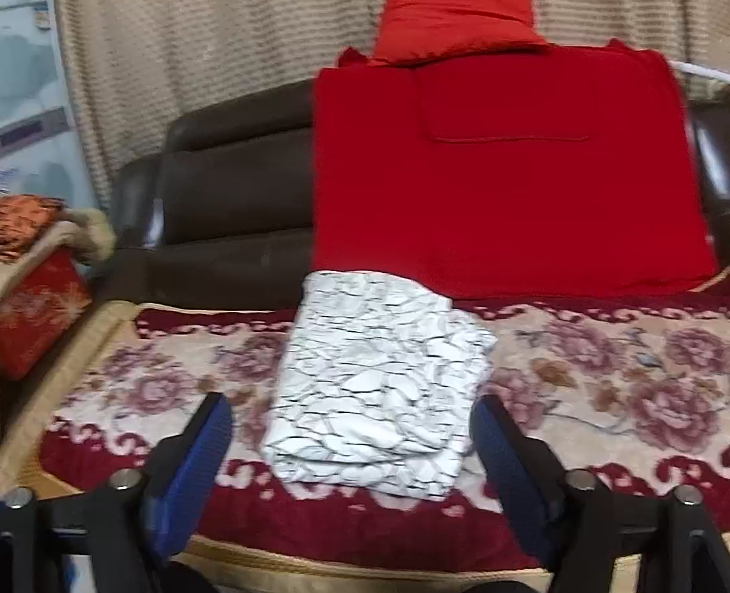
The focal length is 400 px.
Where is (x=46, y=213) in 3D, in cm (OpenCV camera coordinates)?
(-69.3, -18.0, 66.2)

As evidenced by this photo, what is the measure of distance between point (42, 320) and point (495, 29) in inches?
46.73

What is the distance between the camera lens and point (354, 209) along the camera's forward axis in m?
0.803

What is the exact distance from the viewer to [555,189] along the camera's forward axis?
2.358 ft

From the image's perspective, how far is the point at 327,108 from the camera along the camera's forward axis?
0.818 meters

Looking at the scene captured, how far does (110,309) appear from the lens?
2.688 feet

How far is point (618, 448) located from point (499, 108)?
0.665 m

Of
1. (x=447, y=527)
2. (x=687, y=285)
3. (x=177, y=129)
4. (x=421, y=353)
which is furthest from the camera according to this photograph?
(x=177, y=129)

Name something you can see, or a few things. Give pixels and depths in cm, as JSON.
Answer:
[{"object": "folded white garment", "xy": [380, 384], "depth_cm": 42.2}]

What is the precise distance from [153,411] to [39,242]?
17.58 inches

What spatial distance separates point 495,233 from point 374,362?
0.425m

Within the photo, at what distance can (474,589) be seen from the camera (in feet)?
0.999

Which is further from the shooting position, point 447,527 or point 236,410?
point 236,410

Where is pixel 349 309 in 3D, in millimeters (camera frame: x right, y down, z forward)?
(-22, 19, 572)

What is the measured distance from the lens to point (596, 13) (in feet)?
2.603

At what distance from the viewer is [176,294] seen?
0.907 meters

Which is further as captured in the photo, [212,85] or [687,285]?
[212,85]

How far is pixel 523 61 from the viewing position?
2.342 feet
